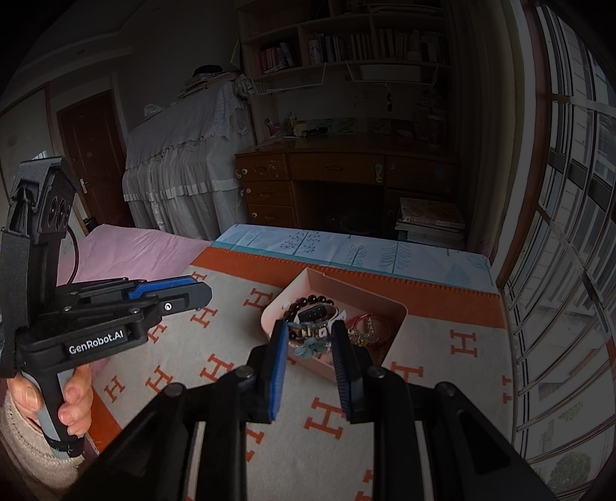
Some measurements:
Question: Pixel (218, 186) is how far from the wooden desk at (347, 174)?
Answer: Best guess: 760 mm.

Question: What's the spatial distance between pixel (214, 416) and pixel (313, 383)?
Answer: I'd say 247 mm.

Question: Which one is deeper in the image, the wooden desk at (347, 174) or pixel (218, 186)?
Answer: Pixel (218, 186) is the more distant one.

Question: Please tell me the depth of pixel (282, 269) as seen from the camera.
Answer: The depth is 460 mm.

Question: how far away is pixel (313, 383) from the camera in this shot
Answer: 275 mm, roughly.

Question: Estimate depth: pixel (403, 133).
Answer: Somewhere near 1159 mm.

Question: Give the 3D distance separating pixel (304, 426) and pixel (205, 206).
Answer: Approximately 1492 mm.

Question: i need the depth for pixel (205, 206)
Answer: It's 1423 mm away.

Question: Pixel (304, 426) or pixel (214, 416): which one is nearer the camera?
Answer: The closer one is pixel (214, 416).

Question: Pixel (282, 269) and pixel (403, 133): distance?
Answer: Roughly 1221 mm in a straight line.

